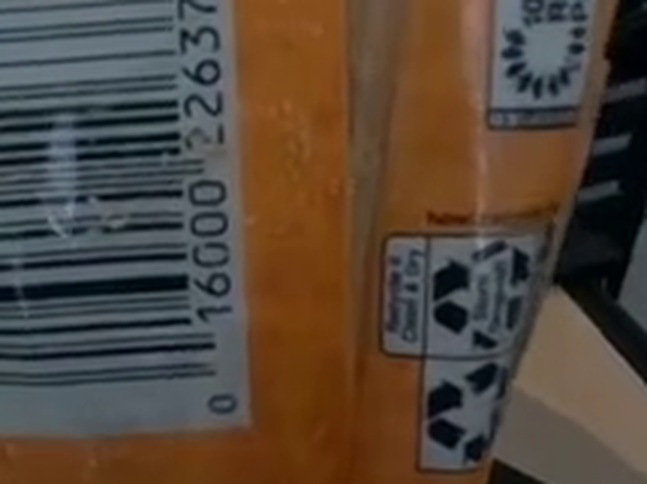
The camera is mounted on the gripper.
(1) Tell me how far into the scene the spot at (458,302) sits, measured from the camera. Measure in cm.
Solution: About 6.9 cm
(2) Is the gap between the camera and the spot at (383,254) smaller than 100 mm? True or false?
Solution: True
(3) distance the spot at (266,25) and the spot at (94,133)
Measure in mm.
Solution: About 13 mm
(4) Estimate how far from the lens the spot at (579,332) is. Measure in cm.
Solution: About 52.1 cm
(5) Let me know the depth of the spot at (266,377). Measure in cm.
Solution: About 7.0 cm
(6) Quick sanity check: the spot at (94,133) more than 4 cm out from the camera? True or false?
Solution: True
